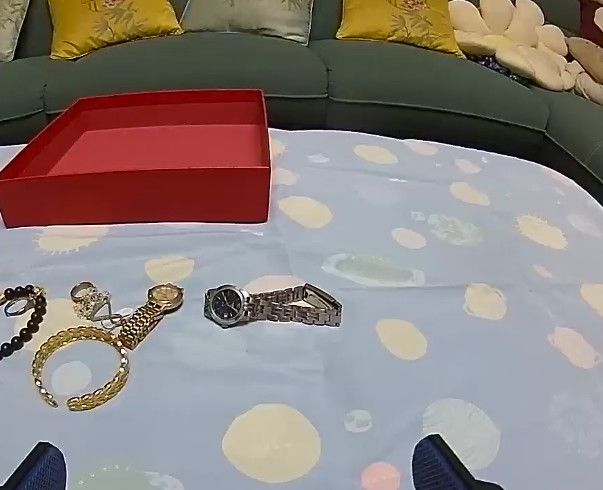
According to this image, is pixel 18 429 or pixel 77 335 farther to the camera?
pixel 77 335

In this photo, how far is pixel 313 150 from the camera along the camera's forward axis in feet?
1.60

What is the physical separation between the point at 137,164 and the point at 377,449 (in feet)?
1.22

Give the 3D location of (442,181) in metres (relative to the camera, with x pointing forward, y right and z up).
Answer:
(0.459, 0.159, 0.075)

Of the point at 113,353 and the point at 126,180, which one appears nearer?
the point at 113,353

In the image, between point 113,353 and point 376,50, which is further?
point 376,50

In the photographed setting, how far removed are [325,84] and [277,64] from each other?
0.13 m

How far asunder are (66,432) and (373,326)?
0.626 ft

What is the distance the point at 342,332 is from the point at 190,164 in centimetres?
26.6

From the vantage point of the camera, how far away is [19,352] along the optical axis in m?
0.21

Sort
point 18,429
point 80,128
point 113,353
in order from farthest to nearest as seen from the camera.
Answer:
1. point 80,128
2. point 113,353
3. point 18,429

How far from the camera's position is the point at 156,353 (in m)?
0.23

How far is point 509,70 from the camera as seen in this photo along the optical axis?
1.24 metres

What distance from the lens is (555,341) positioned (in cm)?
27.2

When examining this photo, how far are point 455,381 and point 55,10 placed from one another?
1.56 meters

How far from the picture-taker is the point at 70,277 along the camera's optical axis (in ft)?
0.90

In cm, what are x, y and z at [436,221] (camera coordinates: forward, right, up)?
(38.5, 12.6, 2.5)

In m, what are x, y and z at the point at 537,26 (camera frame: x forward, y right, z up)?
(1.433, 1.022, 0.959)

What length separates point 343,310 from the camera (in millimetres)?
273

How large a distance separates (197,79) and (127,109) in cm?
50.7

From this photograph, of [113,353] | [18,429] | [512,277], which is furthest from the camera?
[512,277]

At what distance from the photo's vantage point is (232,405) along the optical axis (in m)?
0.20

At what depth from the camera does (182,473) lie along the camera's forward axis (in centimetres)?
17.0
